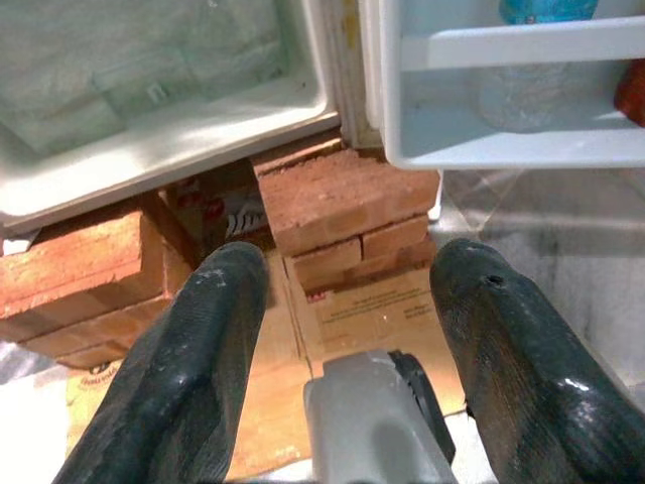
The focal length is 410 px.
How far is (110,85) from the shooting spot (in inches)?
18.55

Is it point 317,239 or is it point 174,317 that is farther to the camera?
point 317,239

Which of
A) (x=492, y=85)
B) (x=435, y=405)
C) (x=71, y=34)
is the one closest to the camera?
(x=435, y=405)

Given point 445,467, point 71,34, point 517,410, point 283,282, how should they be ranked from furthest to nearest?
point 283,282 → point 71,34 → point 445,467 → point 517,410

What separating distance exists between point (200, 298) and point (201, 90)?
0.502m

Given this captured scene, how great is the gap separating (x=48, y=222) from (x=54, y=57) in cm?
18.6

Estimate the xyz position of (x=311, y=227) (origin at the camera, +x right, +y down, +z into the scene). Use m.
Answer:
(-0.016, -0.016, 0.480)

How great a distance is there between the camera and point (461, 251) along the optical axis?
9.1 cm

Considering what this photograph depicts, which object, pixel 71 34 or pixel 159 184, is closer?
pixel 71 34

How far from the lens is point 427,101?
32.9 centimetres

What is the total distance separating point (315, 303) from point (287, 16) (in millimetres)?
388

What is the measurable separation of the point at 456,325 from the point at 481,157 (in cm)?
30.9

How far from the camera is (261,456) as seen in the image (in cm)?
53.3

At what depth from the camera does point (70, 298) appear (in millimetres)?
472

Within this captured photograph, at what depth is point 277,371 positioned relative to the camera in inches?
23.11

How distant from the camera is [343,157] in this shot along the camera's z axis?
0.506 meters

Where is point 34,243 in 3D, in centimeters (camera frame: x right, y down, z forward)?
(-35.9, 0.3, 50.5)

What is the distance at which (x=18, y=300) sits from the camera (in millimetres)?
472

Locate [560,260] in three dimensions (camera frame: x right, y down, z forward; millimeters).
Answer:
(356, 30, 616)

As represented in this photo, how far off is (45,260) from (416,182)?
45.3 cm

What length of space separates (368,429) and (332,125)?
379mm

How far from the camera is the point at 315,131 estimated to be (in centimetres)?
50.1

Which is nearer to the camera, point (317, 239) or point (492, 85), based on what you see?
point (492, 85)
